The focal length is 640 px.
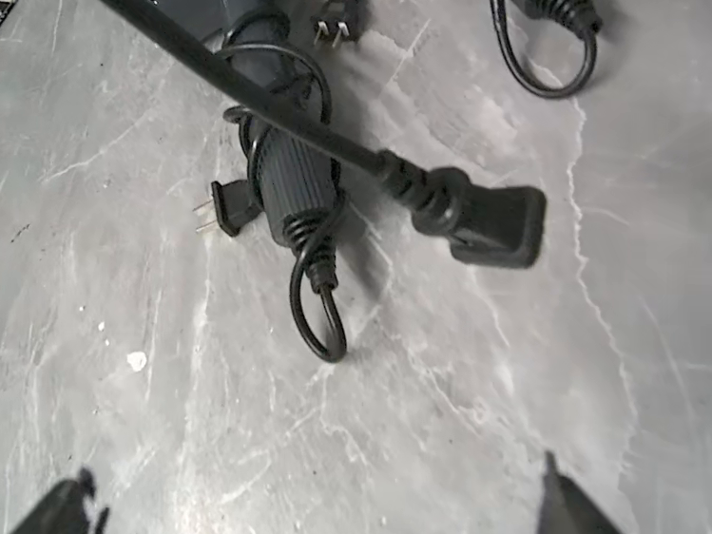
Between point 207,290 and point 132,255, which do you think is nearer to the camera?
point 207,290

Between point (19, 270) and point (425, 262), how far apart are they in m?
0.272

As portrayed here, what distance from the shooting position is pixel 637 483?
23.4 cm

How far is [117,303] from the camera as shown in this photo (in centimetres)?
35.6

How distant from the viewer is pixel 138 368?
335mm

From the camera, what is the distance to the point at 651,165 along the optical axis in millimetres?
266

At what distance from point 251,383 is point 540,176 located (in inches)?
6.11

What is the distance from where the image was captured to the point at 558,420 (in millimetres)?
250

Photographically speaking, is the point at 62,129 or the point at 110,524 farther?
the point at 62,129

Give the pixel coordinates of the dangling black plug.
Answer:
(497,224)

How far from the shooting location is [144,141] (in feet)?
1.312

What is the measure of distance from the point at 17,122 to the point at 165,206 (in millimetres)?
199

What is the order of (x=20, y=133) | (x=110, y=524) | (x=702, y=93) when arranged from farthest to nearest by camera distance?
(x=20, y=133) → (x=110, y=524) → (x=702, y=93)

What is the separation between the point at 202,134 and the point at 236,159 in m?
0.037

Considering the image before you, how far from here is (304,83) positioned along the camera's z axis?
313mm

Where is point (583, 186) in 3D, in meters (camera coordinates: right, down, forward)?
(0.092, -0.033, 0.274)

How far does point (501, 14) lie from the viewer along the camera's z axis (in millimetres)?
293

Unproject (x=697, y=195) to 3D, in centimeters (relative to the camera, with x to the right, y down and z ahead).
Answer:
(12.7, -2.8, 25.6)
